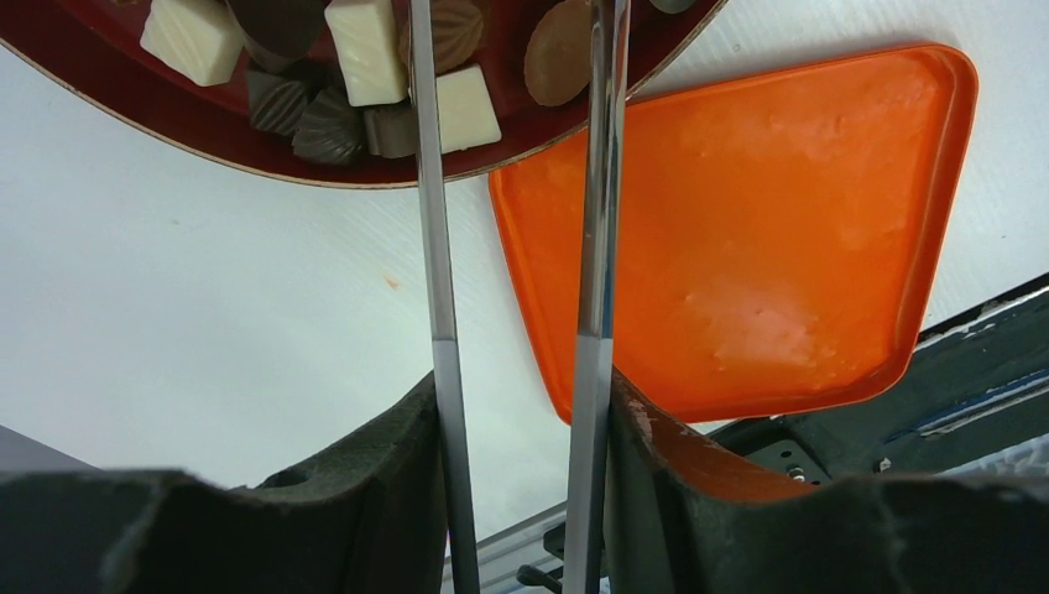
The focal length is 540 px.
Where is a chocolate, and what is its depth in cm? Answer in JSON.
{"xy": [329, 135], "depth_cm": 19.2}
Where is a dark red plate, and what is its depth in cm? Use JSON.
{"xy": [71, 36], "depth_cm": 19.0}
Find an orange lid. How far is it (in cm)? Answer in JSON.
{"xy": [792, 166], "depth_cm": 21.9}
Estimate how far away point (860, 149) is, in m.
0.214
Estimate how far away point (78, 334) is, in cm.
29.5
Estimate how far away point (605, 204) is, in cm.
10.1
